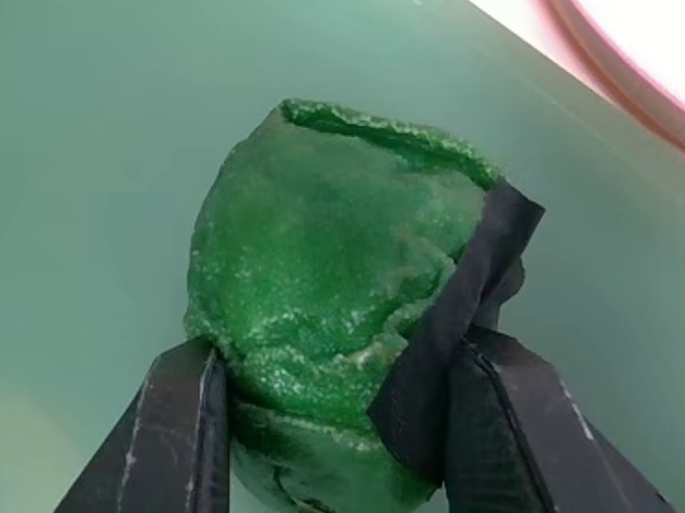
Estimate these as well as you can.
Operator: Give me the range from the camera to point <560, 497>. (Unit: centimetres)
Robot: 6.5 cm
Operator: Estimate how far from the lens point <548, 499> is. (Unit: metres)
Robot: 0.065 m
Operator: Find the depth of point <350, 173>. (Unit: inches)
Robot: 3.5 in
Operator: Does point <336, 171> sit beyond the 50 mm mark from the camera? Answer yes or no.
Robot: Yes
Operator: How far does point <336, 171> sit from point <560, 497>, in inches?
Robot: 1.7 in
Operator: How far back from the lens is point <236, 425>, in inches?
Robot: 3.4 in
